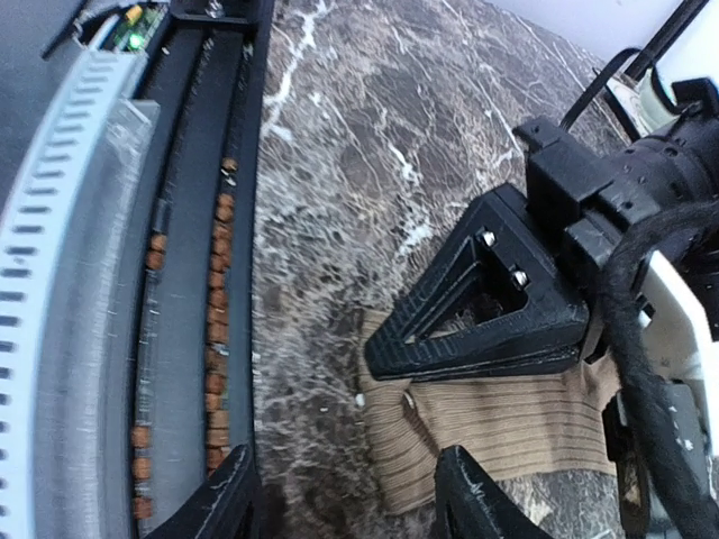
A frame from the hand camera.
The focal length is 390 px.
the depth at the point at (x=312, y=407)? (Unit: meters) Around 0.142 meters.
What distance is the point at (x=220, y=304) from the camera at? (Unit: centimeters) 15.5 centimeters, roughly.
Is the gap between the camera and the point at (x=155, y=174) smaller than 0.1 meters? nope
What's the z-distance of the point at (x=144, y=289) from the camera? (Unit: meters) About 0.144 meters from the camera.
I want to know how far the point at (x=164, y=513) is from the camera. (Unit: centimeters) 10.7 centimeters from the camera.
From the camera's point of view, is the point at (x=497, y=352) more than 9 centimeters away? yep
